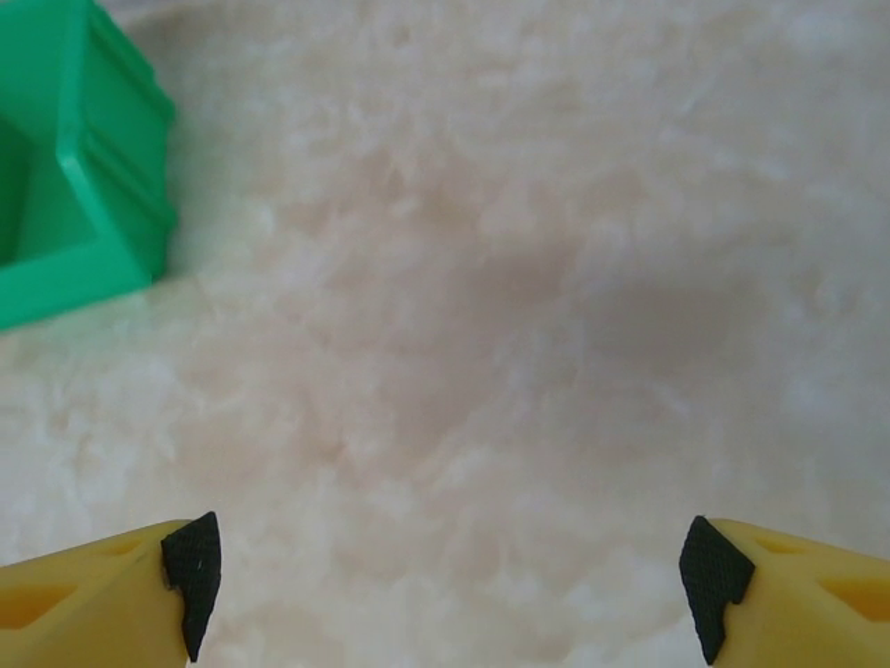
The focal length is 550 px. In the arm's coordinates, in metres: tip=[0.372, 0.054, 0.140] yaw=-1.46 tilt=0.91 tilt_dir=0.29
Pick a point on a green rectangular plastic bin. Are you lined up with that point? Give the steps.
Green rectangular plastic bin: at (63, 258)
Going straight down, the gripper lands at: (524, 574)
Offset right in the picture ≈ -0.209 m
Offset up in the picture ≈ 0.141 m
Picture right, in the arm's axes = (cos(yaw), sin(yaw)) = (cos(-1.46), sin(-1.46)) = (0.111, -0.994)
Picture up, in the arm's axes = (-sin(yaw), cos(yaw)) = (0.994, 0.111)
Move = offset right × picture right + offset up × picture up = -0.209 × (0.111, -0.994) + 0.141 × (0.994, 0.111) = (0.117, 0.223) m
Target = tip + move = (0.372, 0.054) + (0.117, 0.223) = (0.489, 0.277) m
Length of the move = √(0.117² + 0.223²) = 0.252 m
Lined up (within 0.02 m)? 0.252 ≥ 0.02, so no
